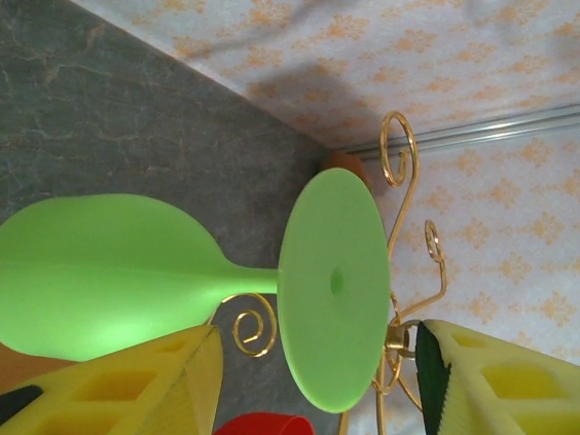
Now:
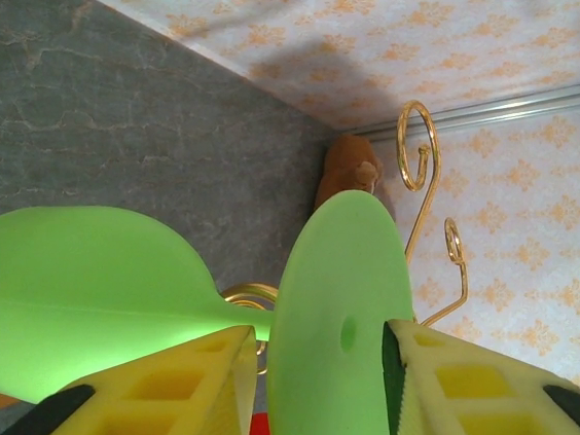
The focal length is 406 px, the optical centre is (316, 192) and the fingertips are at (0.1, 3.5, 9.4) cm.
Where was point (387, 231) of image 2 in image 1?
[368, 205]
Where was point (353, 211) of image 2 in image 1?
[340, 185]
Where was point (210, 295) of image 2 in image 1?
[222, 261]
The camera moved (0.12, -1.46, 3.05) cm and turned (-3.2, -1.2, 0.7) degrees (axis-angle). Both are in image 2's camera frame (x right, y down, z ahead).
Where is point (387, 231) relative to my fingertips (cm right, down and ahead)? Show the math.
In image 1: (368, 205)
Lens distortion: small
Corrected for the turn = (368, 205) rotated by (3.2, 1.2, -0.7) degrees = (377, 182)
Parallax in y = 182 - 231 = -49 px
Pixels from centre = 182 - 192 = -10 px
Depth = (focal length · move down - pixels from centre · move ahead) / parallax = (406 · (-1.46) - (-10) · 3.05) / (-49) = (-592.76 - (-30.5)) / (-49) = -562.26 / (-49) = 11.5 cm
Right of the camera = (x - centre x) · depth / focal length = (387 - 316) · 11.5 / 406 = 2.0 cm
Down from the camera = (y - centre y) · depth / focal length = (231 - 192) · 11.5 / 406 = 1.1 cm
From the fingertips = (right, down, depth) - fingertips = (2.0, 1.1, 11.5) - (0.1, 3.5, 9.4) = (1.9, -2.4, 2.1) cm
Is that point where the fingertips would close? no
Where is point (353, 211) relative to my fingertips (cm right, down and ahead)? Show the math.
In image 1: (340, 185)
Lens distortion: small
Corrected for the turn = (340, 185) rotated by (3.2, 1.2, -0.7) degrees = (348, 162)
Parallax in y = 162 - 211 = -49 px
Pixels from centre = 162 - 192 = -30 px
Depth = (focal length · move down - pixels from centre · move ahead) / parallax = (406 · (-1.46) - (-30) · 3.05) / (-49) = (-592.76 - (-91.5)) / (-49) = -501.26 / (-49) = 10.2 cm
Right of the camera = (x - centre x) · depth / focal length = (353 - 316) · 10.2 / 406 = 0.9 cm
Down from the camera = (y - centre y) · depth / focal length = (211 - 192) · 10.2 / 406 = 0.5 cm
From the fingertips = (right, down, depth) - fingertips = (0.9, 0.5, 10.2) - (0.1, 3.5, 9.4) = (0.8, -3.0, 0.8) cm
Is that point where the fingertips would close? no
